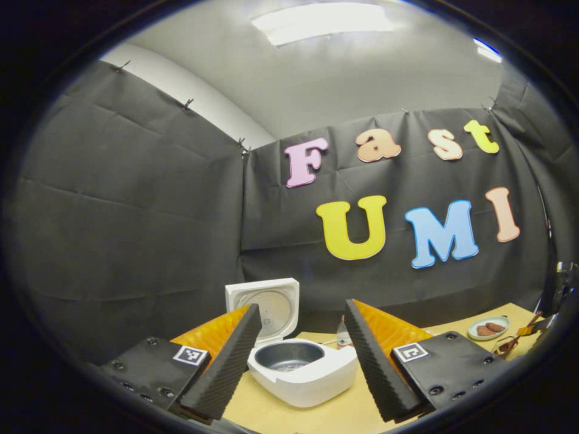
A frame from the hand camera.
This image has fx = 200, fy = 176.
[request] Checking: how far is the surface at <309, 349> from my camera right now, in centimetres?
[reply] About 48.0 cm from the camera.
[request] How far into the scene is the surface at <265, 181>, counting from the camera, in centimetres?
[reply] Estimated at 123.0 cm.
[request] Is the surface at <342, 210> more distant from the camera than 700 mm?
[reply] yep
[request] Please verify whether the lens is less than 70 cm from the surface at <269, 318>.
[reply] yep
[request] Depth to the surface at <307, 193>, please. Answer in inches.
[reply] Somewhere near 41.8 in.
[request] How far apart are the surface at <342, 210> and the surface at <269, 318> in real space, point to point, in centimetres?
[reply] About 65.4 cm, straight-line.
